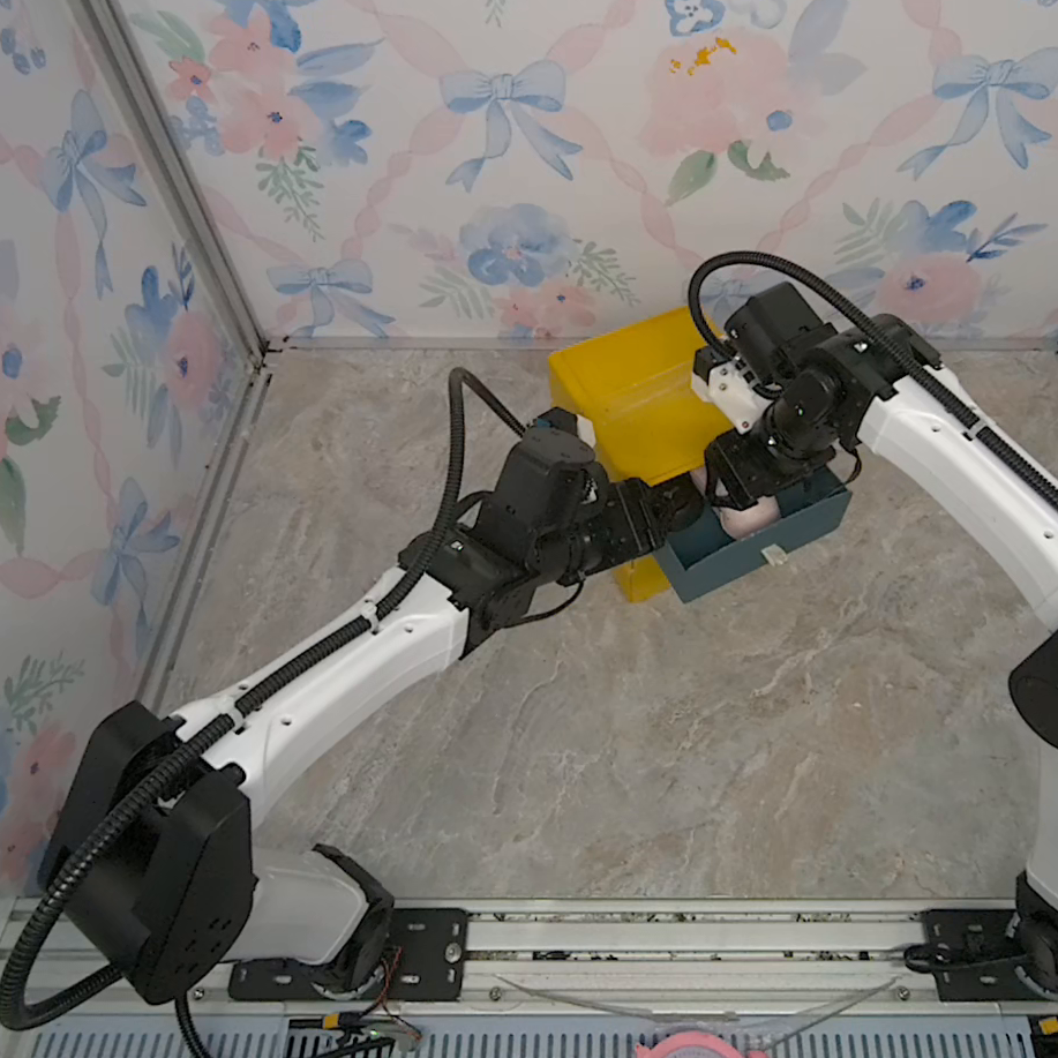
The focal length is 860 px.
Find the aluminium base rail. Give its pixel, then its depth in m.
(558, 991), 0.748 m
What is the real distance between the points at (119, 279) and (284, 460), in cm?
28.6
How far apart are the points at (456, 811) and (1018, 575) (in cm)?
57.7
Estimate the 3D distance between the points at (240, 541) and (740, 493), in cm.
63.5
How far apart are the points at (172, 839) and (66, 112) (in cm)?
76.8
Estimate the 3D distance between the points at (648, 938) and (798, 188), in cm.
84.6
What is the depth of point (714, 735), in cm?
88.9
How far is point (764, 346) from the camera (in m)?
0.683
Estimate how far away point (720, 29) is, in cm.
93.7
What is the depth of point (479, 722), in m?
0.896
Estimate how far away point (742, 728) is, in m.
0.892
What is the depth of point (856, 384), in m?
0.582
